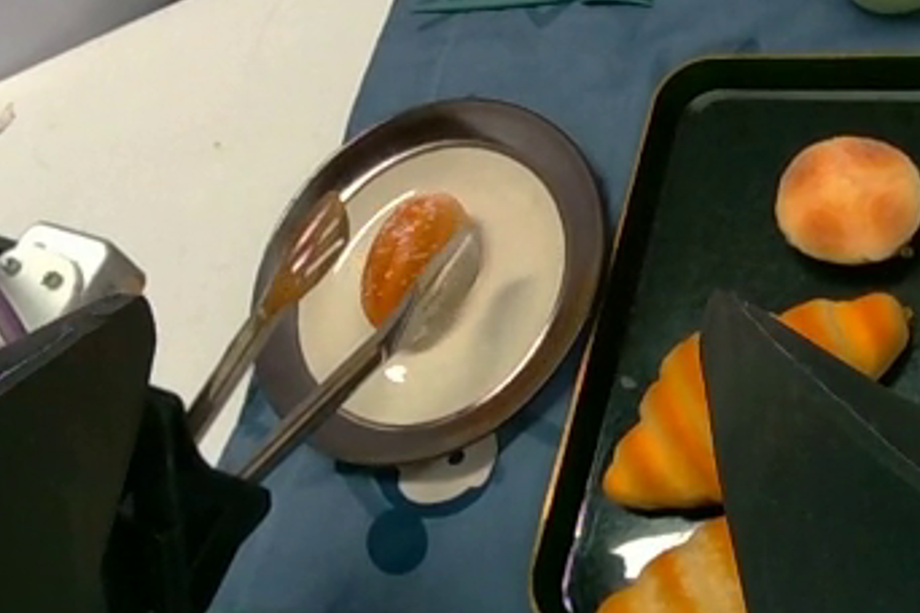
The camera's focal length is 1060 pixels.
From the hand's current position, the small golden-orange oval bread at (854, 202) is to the right.
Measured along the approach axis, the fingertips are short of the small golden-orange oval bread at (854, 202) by 225 millimetres.
